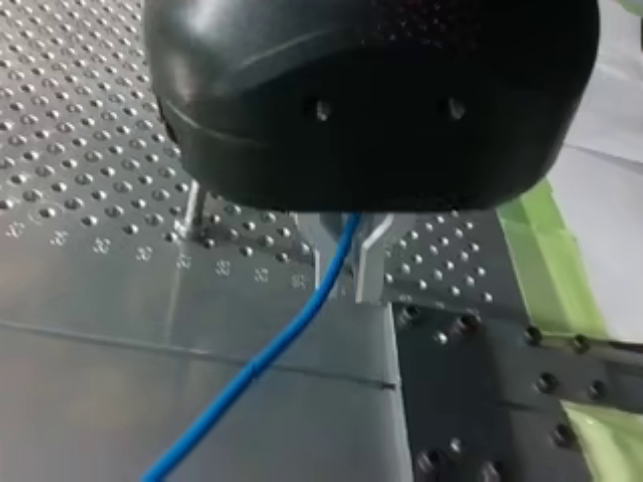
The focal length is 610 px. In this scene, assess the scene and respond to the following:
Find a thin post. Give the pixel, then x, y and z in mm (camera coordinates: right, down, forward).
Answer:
[193,213], at (-65, -14, 311)

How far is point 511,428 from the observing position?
11.39 inches

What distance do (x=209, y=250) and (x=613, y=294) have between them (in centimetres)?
25.2

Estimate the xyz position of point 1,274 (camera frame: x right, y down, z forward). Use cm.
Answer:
(-14.3, 1.5, 26.8)

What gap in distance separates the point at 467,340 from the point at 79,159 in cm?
23.0

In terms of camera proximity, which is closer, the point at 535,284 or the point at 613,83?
the point at 535,284

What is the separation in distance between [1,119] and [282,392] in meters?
0.221

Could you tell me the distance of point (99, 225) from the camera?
0.999 feet

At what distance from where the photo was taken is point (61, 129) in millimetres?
350

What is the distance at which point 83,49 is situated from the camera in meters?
0.411

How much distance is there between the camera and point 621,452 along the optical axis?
0.294 m

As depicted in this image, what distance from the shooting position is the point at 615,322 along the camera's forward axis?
0.368 metres

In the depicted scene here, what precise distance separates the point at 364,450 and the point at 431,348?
0.068 metres

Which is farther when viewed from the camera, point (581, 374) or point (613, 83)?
point (613, 83)

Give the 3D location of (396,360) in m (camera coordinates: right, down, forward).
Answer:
(0.036, 0.058, 0.294)

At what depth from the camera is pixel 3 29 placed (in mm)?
400

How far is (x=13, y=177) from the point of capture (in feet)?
1.021

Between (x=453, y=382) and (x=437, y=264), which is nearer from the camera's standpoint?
(x=453, y=382)
